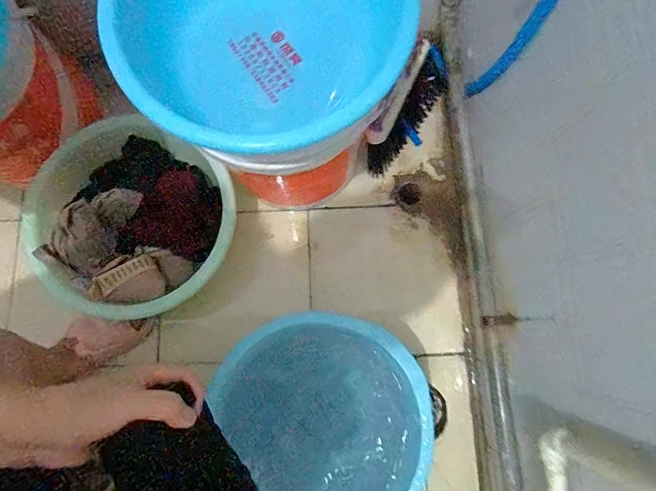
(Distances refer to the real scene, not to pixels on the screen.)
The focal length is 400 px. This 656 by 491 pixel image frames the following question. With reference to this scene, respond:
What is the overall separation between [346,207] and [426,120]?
0.259 metres

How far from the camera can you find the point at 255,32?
53.4 centimetres

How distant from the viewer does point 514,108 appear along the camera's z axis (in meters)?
0.606

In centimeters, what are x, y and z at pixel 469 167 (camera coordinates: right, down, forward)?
(23.5, -13.0, 66.1)

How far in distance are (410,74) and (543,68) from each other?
0.923ft

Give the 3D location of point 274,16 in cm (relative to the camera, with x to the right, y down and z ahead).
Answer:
(-7.1, -30.8, 53.3)

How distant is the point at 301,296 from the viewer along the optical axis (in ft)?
2.915

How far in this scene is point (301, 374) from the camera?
0.672 metres

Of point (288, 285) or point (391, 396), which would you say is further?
point (288, 285)

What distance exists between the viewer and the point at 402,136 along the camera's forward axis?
86.0cm

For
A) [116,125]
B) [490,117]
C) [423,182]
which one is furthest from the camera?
[423,182]

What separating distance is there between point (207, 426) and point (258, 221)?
0.527 meters

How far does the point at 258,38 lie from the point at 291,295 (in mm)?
529

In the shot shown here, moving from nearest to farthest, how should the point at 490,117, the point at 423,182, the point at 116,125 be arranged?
the point at 490,117
the point at 116,125
the point at 423,182

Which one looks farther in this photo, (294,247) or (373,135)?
(294,247)

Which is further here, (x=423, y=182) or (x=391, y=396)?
(x=423, y=182)

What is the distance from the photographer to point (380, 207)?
0.838 m

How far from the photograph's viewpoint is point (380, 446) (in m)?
0.647

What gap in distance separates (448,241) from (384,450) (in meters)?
0.408

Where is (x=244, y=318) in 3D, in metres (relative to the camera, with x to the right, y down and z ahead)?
(-0.188, 0.165, 0.895)

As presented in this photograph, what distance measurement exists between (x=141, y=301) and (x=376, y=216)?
478mm

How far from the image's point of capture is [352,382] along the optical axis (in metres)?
0.676

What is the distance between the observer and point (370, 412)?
0.667 meters
